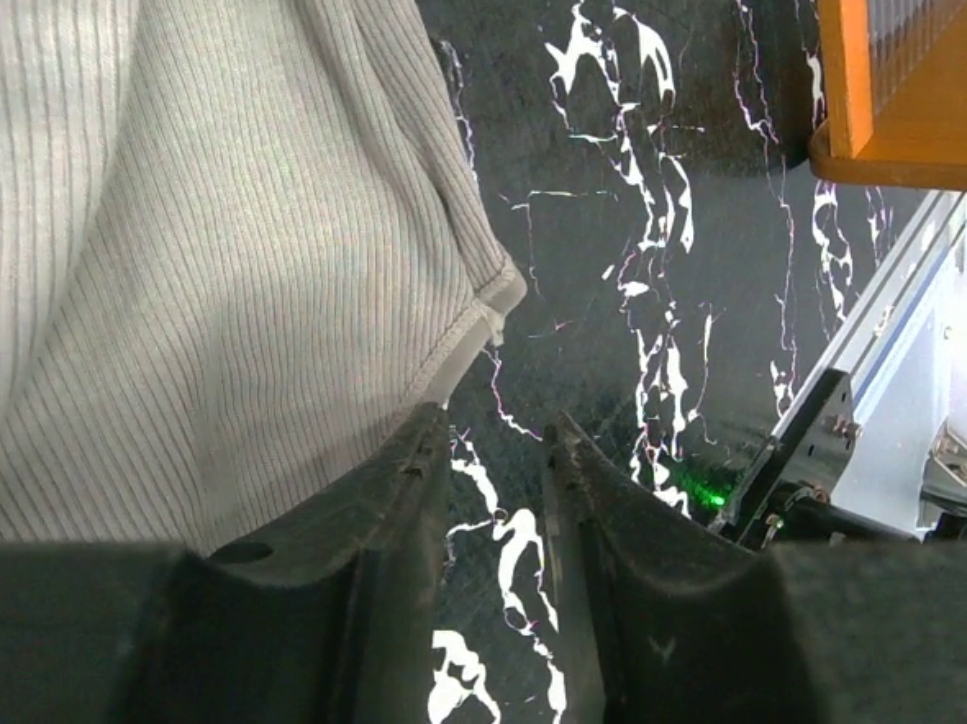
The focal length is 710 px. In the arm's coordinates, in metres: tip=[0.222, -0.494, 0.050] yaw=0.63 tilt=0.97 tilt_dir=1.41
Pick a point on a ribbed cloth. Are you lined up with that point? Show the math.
Ribbed cloth: pixel (166, 264)
Going straight down, the gripper lands at: (401, 388)
Gap right in the image ≈ -0.054 m
Gap up in the image ≈ 0.037 m
Image right, in the arm's axes = (cos(yaw), sin(yaw)) = (cos(0.63), sin(0.63)) = (0.808, 0.589)
Image up, in the arm's axes = (-sin(yaw), cos(yaw)) = (-0.589, 0.808)
Move = gap right × image right + gap up × image up = -0.054 × (0.808, 0.589) + 0.037 × (-0.589, 0.808) = (-0.065, -0.002) m
New position = tip + move = (0.222, -0.494) + (-0.065, -0.002) = (0.157, -0.496) m
Length of the move = √((-0.065)² + (-0.002)²) = 0.065 m
Lined up (within 0.02 m)? 0.065 ≥ 0.02, so no
